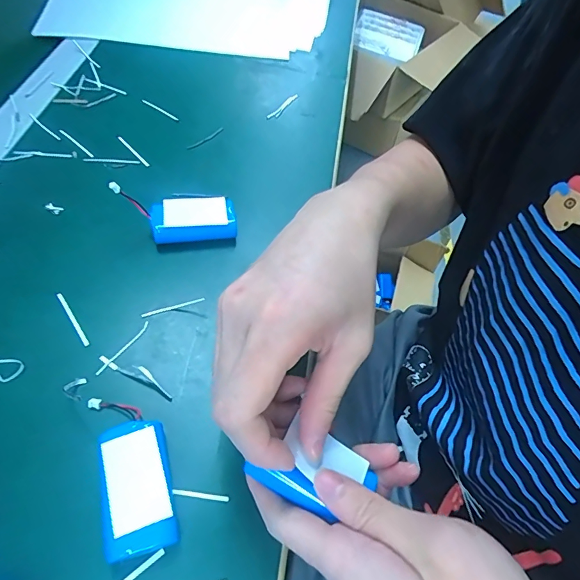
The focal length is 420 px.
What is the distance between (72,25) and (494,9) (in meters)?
1.75

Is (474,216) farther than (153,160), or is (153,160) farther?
(153,160)

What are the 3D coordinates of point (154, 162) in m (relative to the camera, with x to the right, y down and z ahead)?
(-0.131, -0.123, 0.409)

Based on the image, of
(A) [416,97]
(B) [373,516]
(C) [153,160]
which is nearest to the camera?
(B) [373,516]

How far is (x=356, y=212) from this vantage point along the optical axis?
238 millimetres

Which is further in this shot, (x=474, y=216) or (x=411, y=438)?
(x=411, y=438)

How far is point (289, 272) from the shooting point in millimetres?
201

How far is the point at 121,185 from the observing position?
1.283ft

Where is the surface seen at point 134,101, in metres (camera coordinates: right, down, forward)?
(-0.167, -0.202, 0.455)

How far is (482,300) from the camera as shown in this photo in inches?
11.27

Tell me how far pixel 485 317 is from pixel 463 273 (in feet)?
0.20

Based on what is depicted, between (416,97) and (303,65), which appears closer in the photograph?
(303,65)

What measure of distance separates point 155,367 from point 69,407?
5.7 centimetres

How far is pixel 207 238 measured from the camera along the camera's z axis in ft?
1.16

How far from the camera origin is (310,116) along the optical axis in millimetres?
509

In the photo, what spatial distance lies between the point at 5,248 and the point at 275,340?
0.906 ft

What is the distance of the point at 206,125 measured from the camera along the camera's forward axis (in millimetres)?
441

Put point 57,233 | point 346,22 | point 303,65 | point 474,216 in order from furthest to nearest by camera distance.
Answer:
point 346,22 → point 303,65 → point 57,233 → point 474,216

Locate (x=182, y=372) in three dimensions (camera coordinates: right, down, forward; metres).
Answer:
(-0.075, 0.057, 0.294)

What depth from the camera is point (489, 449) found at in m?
0.26

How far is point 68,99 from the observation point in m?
0.45

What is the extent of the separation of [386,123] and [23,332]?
4.301 feet

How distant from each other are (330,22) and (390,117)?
86.0 centimetres
